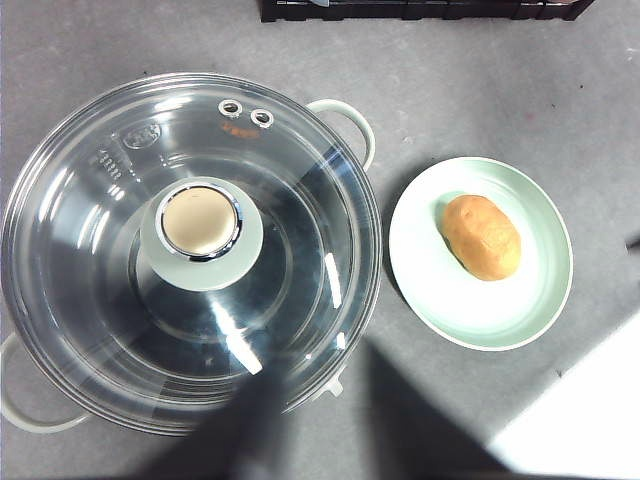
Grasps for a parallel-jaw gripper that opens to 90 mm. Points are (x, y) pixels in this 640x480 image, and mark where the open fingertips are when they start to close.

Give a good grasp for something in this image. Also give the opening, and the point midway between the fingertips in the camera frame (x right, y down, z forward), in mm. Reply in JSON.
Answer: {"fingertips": [[434, 232], [500, 203]], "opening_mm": 84, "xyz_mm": [141, -22, 473]}

